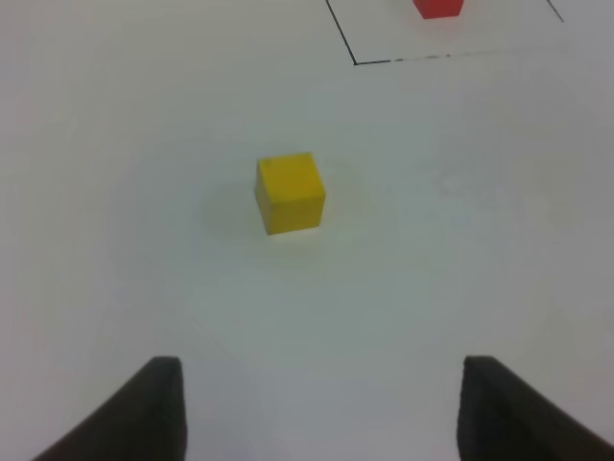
1. nearer the camera? point x=151, y=311 or point x=288, y=96
That's point x=151, y=311.
2. please estimate depth for point x=558, y=164
Close to 46.4 cm.
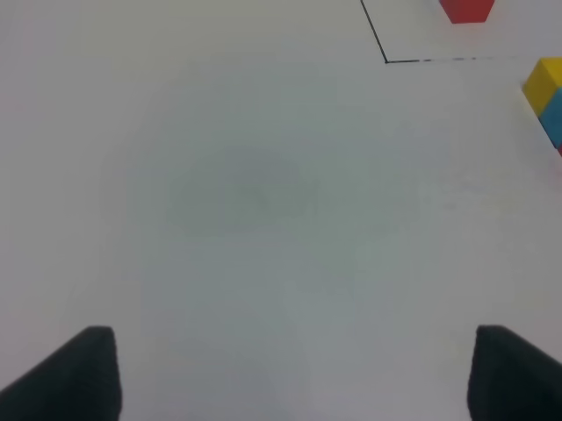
3. please estimate depth for point x=277, y=253
Close to 37.2 cm.
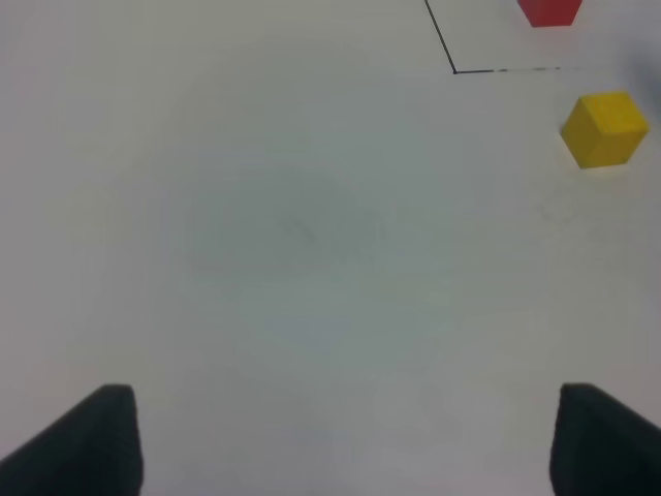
4. please estimate depth for point x=215, y=150
Close to 44.0 cm.
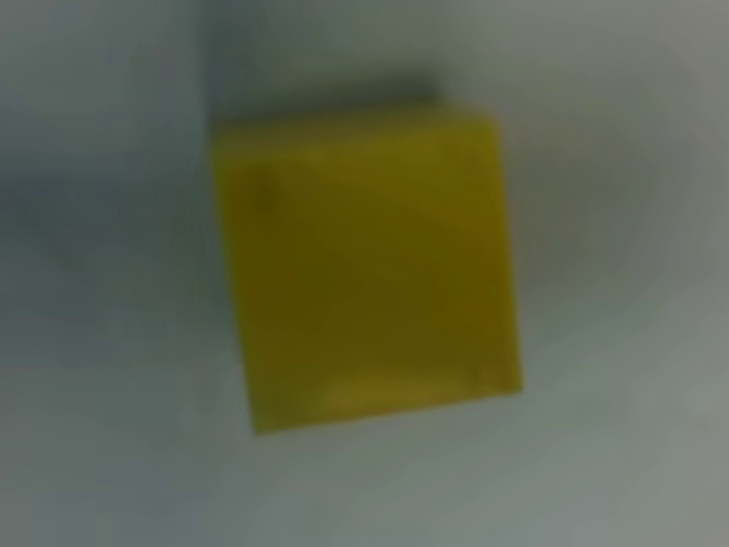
5. please estimate depth for point x=153, y=327
Close to 16.7 cm.
